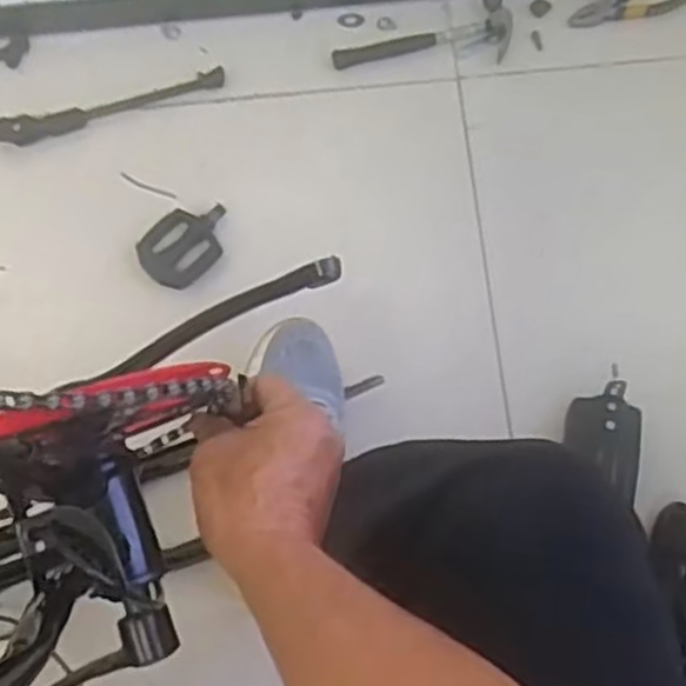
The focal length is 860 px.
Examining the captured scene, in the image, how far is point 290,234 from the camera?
102.2cm

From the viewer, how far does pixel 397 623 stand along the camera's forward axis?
0.363 metres

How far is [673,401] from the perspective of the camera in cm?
90.4

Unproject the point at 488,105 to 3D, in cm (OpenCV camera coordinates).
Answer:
(17.7, -28.7, 104.1)

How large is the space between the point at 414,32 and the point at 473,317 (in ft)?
1.284

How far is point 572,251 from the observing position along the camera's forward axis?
3.191ft

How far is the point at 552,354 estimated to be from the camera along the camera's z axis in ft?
3.129

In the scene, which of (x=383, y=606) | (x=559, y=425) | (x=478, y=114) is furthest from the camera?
(x=478, y=114)

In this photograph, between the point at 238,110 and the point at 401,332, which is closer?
the point at 401,332

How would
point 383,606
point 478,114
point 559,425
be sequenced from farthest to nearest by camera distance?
point 478,114 > point 559,425 > point 383,606

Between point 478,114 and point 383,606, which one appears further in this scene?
point 478,114

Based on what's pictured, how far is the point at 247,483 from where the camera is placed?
0.442 m

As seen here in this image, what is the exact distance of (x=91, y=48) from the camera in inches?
43.87

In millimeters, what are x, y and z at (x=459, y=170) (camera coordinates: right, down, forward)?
(138, -204, 1015)

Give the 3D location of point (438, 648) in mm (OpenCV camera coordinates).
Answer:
(39, 124, 345)

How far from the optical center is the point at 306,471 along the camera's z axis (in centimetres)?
45.3

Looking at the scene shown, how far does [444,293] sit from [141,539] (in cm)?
56.2

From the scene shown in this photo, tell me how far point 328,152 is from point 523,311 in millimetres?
307

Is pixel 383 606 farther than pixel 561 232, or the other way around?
pixel 561 232

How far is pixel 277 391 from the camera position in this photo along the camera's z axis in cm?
49.0

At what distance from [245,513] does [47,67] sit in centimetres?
86.4

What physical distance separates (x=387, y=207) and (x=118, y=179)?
0.335 m

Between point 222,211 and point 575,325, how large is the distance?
432 mm
